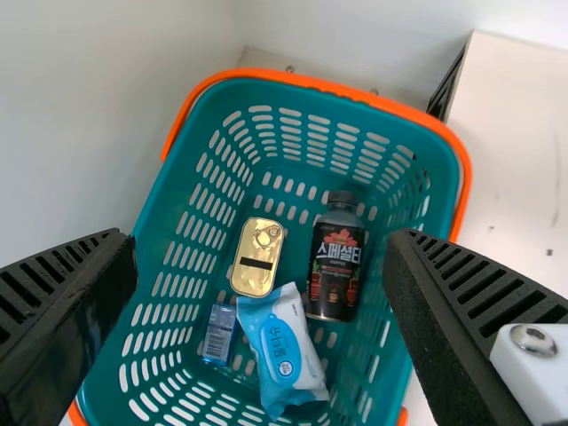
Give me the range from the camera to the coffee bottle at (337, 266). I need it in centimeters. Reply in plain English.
The camera sees the coffee bottle at (337, 266) at a depth of 41.8 cm.
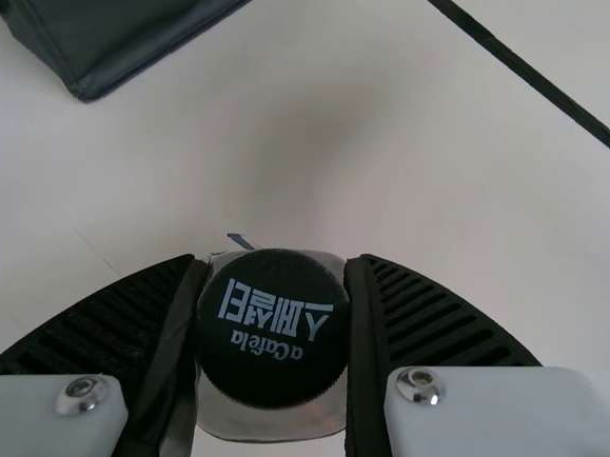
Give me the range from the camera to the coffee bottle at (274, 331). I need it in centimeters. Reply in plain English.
The camera sees the coffee bottle at (274, 331) at a depth of 9.6 cm.
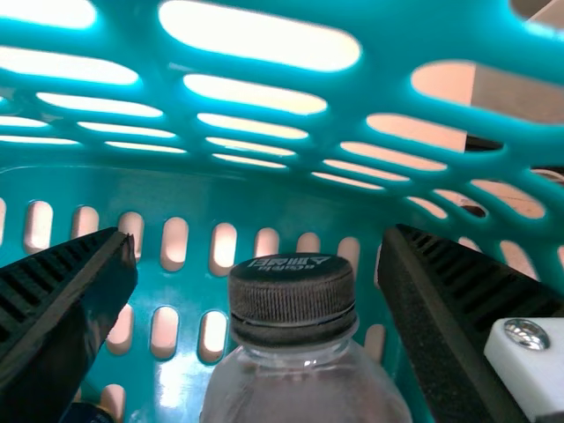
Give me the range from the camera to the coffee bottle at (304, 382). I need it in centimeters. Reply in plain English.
The camera sees the coffee bottle at (304, 382) at a depth of 9.4 cm.
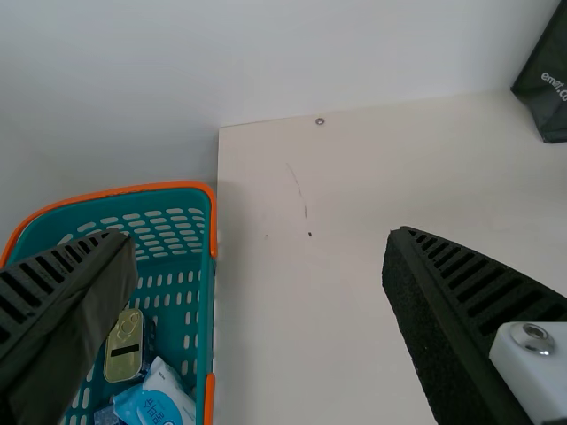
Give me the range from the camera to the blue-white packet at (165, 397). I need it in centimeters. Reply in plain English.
The camera sees the blue-white packet at (165, 397) at a depth of 44.0 cm.
